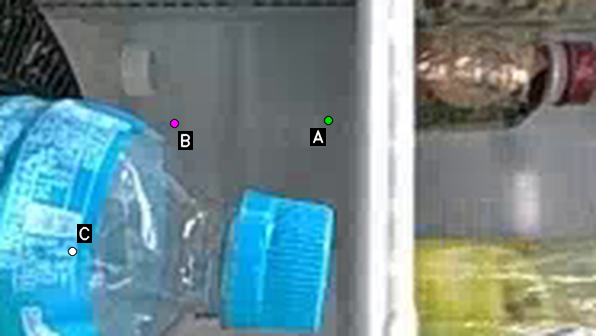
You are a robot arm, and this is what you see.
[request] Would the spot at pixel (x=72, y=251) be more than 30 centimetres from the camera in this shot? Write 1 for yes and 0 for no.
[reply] 0
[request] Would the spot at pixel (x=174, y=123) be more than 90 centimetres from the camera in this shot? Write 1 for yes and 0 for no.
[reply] 0
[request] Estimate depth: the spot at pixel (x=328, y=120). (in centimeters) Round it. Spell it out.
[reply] Fifty-six centimetres.
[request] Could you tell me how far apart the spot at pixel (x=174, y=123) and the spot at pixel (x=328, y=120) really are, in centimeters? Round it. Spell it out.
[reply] Twelve centimetres.
